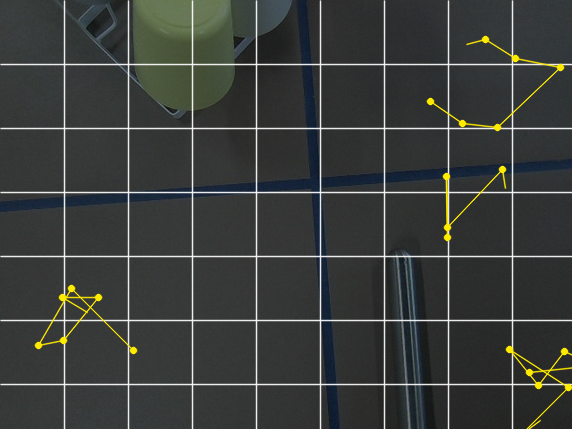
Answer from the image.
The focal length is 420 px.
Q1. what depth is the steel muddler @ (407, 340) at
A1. That's 14.9 inches.

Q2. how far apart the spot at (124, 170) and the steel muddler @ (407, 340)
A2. About 12.2 inches, straight-line.

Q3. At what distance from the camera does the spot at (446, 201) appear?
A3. It's about 15.6 inches away.

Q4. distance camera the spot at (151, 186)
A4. I'd say 15.7 inches.

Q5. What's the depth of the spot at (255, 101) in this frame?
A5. Around 15.8 inches.

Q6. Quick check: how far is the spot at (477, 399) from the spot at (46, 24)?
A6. Estimated: 21.7 inches.

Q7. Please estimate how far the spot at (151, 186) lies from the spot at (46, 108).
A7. ~5.0 inches

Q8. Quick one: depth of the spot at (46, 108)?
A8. The camera is 15.9 inches from the spot at (46, 108).

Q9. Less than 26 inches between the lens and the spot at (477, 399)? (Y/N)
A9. Y

